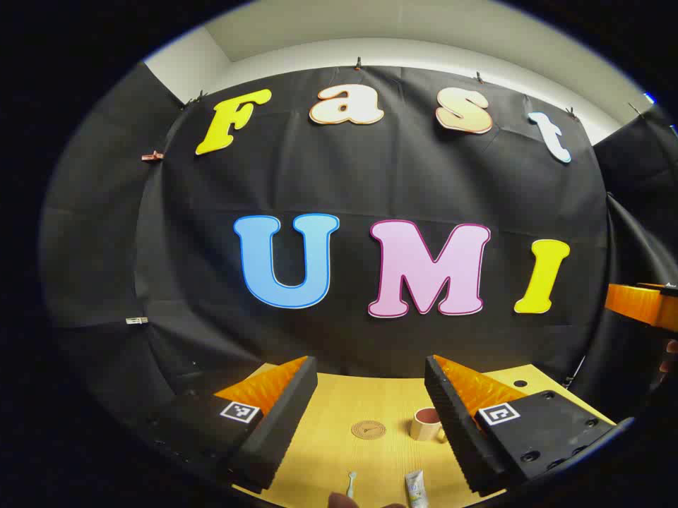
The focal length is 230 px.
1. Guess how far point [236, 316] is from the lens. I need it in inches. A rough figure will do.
28 inches
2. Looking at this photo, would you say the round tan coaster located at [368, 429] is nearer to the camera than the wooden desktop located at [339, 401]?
Yes
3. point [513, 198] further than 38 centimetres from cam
Yes
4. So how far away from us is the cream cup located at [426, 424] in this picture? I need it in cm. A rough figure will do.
35 centimetres
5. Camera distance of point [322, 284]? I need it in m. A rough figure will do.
0.64 metres
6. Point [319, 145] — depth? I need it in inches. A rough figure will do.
24 inches
